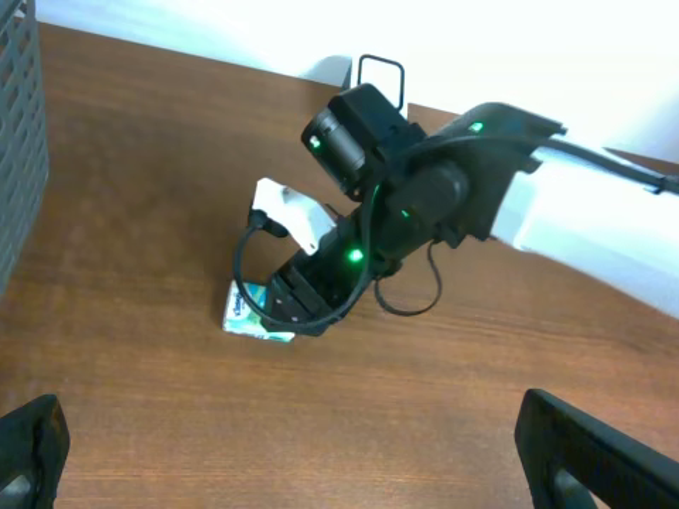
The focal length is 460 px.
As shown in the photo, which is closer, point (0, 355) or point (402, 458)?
point (0, 355)

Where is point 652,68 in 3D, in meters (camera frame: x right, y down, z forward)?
(0.505, -0.301, 0.789)

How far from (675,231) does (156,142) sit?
54.6cm

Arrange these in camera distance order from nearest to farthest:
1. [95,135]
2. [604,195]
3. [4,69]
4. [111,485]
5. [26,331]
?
[604,195] < [4,69] < [111,485] < [26,331] < [95,135]

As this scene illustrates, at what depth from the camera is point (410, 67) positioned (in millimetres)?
748

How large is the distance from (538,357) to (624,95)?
517 millimetres

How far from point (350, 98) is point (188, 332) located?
0.289m

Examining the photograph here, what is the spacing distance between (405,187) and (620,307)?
0.548 m

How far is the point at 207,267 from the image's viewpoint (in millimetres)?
516

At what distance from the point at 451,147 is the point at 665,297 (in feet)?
0.461

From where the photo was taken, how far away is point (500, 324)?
61.8 cm

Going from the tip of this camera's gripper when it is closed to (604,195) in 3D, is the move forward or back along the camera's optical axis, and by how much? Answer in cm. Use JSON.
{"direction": "forward", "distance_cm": 16.4}

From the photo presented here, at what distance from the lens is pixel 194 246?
524 mm

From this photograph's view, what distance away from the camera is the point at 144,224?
1.695ft

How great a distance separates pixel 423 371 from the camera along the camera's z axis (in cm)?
54.4

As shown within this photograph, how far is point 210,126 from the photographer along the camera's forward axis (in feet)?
2.051

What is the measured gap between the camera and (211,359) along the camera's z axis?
0.465 metres

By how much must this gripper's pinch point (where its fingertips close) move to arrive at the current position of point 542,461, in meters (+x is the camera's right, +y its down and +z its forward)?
(0.049, 0.006, -0.004)

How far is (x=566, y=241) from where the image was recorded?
0.272 meters

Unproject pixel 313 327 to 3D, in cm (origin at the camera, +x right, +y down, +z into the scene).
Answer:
(-2.4, 6.5, 41.1)

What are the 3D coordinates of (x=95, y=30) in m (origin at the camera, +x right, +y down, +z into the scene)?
(-0.362, -0.333, 0.646)

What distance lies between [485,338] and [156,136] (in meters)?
0.500

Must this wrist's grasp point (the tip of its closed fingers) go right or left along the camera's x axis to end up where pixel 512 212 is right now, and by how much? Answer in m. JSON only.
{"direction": "right", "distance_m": 0.112}

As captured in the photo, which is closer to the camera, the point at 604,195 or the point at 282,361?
the point at 604,195

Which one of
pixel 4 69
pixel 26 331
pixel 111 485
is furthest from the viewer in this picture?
pixel 26 331

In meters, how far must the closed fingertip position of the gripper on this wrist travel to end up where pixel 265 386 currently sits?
0.395

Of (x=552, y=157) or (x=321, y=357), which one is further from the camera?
(x=321, y=357)
